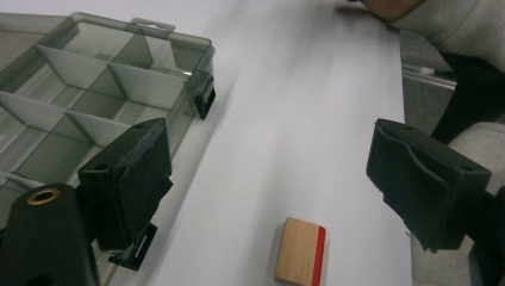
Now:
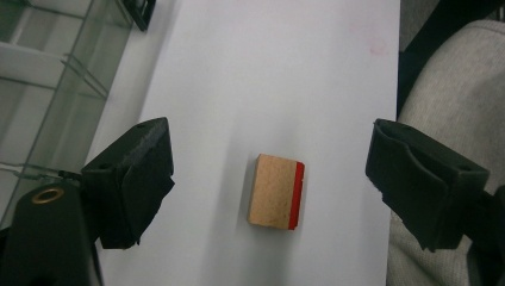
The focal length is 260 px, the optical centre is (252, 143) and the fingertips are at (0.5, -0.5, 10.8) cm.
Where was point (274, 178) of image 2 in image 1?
[299, 238]
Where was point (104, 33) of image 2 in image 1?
[178, 119]
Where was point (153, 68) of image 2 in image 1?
[206, 145]
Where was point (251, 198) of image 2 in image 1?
[279, 255]
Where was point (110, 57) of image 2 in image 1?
[177, 135]
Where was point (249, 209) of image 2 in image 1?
[276, 265]
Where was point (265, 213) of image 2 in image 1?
[290, 270]
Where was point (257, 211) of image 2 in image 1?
[284, 267]
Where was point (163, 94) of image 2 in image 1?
[212, 165]
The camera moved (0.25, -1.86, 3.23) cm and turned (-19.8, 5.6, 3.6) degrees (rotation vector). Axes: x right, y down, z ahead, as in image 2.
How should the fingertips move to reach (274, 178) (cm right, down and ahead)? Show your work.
Same point in image 1: (299, 238)
Lens distortion: small
With the camera's turn undone = (299, 238) rotated by (19.8, -5.6, -3.6) degrees = (274, 142)
Disparity in y = 142 - 178 = -36 px
Pixels from centre = 142 - 143 = -1 px
Depth = (focal length · move down - pixels from centre · move ahead) / disparity = (260 · (-1.86) - (-1) · 3.23) / (-36) = (-483.6 - (-3.23)) / (-36) = -480.37 / (-36) = 13.3 cm
Right of the camera = (x - centre x) · depth / focal length = (274 - 252) · 13.3 / 260 = 1.1 cm
Down from the camera = (y - centre y) · depth / focal length = (178 - 143) · 13.3 / 260 = 1.8 cm
Offset = (right, down, depth) - fingertips = (1.1, 1.8, 13.3) - (0.5, -0.5, 10.8) = (0.6, 2.3, 2.5) cm
Between the fingers? no
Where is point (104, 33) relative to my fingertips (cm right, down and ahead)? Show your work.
Same point in image 1: (178, 119)
Lens distortion: small
With the camera's turn undone = (178, 119) rotated by (19.8, -5.6, -3.6) degrees = (136, 25)
Disparity in x = 136 - 104 = 32 px
Pixels from centre = 136 - 252 = -116 px
Depth = (focal length · move right - pixels from centre · move ahead) / disparity = (260 · 0.25 - (-116) · 3.23) / 32 = (65 - (-374.68)) / 32 = 439.68 / 32 = 13.7 cm
Right of the camera ≈ -7.9 cm
Down from the camera ≈ -5.9 cm
Offset = (right, down, depth) - fingertips = (-7.9, -5.9, 13.7) - (0.5, -0.5, 10.8) = (-8.4, -5.4, 2.9) cm
Between the fingers? no
